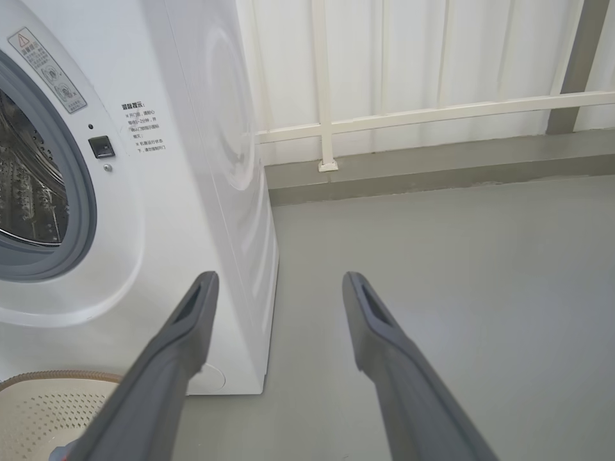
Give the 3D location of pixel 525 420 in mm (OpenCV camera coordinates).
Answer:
(308, 269, 467)

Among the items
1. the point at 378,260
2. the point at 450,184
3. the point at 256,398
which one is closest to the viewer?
the point at 256,398

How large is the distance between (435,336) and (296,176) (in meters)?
0.683

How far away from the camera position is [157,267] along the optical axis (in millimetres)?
366

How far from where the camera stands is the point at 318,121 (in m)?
1.041

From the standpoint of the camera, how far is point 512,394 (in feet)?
1.645

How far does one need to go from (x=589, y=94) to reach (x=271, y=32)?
1.008m

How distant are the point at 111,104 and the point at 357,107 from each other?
0.888m

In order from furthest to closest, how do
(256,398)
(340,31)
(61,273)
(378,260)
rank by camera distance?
(340,31)
(378,260)
(256,398)
(61,273)

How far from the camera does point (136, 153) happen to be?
29.1 centimetres

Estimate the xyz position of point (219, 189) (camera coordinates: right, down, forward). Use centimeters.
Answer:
(-10.7, -5.1, 37.3)

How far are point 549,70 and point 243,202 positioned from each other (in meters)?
1.099

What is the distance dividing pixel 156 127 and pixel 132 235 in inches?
5.87

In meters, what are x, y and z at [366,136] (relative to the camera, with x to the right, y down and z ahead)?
(0.207, -0.331, 1.135)

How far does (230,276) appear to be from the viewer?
0.398 m

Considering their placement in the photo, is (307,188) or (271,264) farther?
(307,188)

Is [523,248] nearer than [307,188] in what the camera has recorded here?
Yes

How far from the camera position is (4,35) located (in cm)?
24.7

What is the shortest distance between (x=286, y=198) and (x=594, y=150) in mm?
965

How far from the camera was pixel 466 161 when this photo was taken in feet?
3.499

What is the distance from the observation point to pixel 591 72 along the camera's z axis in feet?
3.366

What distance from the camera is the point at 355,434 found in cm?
47.4

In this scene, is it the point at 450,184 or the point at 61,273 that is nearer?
the point at 61,273
